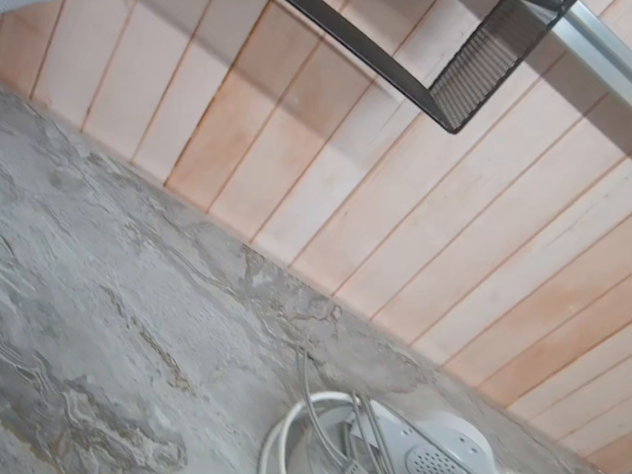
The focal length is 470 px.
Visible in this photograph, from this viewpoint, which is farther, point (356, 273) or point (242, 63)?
point (356, 273)

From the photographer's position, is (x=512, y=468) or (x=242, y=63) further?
(x=512, y=468)

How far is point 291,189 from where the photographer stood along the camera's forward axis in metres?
0.606

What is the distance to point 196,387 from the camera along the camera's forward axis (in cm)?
39.6

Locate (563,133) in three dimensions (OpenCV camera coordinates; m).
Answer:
(0.269, -0.107, 0.590)

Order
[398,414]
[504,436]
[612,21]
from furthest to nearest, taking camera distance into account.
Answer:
1. [504,436]
2. [612,21]
3. [398,414]

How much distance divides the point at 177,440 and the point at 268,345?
161mm

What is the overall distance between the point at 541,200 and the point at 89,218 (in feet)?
1.739

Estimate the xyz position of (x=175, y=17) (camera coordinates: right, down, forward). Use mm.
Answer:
(-156, -222, 499)

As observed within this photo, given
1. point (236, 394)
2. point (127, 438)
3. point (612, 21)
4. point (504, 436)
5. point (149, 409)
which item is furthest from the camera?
point (504, 436)

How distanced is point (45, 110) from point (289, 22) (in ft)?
0.970

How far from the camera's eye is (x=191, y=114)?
0.551 metres

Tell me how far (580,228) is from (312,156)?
0.346m

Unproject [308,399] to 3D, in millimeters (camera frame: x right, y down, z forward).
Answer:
(-10, 131, 404)

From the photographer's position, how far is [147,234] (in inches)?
18.92

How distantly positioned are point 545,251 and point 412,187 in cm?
19.7

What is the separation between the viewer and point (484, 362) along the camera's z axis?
2.494 feet

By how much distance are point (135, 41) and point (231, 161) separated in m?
0.168

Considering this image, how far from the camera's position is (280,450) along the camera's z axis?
0.366m

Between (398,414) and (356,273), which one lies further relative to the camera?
(356,273)

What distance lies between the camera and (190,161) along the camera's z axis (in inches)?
22.80

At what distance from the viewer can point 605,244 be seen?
665 millimetres

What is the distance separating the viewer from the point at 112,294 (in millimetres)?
398
